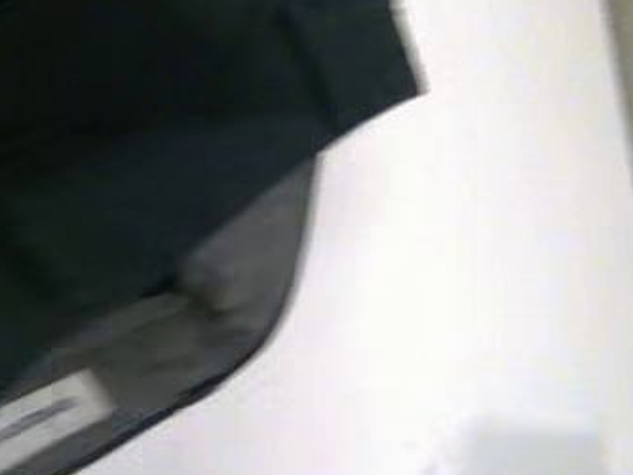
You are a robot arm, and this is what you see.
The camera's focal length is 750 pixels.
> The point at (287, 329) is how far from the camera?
34.2 cm
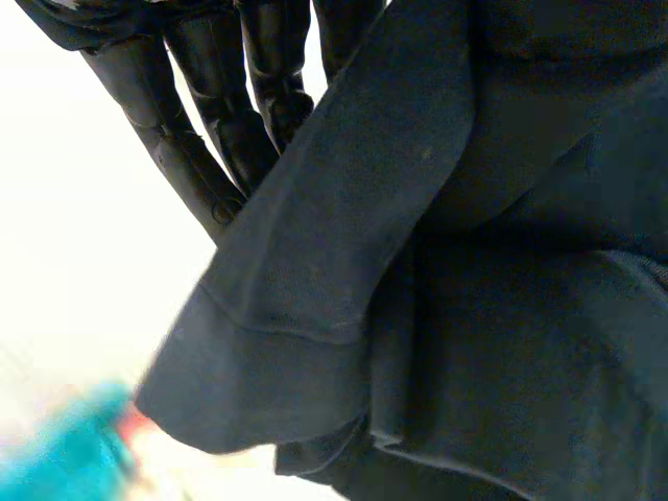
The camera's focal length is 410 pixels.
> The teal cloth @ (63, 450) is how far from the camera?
37.5 cm
